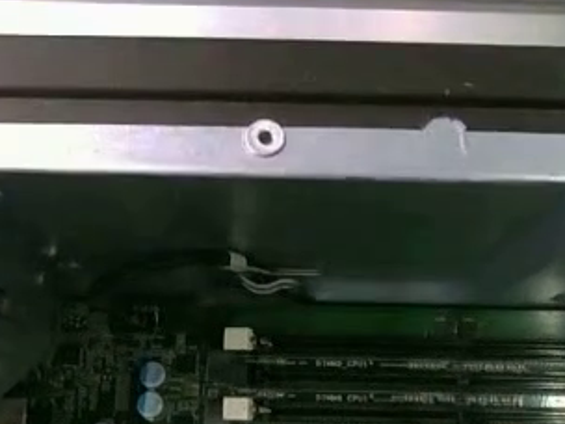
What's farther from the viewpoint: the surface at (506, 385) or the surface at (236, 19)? the surface at (236, 19)
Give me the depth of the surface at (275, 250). Close to 18.5cm.
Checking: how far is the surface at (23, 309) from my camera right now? 16.3cm.
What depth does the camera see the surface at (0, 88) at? It's 9.4cm away.
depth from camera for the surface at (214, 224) Roughly 16.3cm.
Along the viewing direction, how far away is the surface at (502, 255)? Roughly 18.0cm.
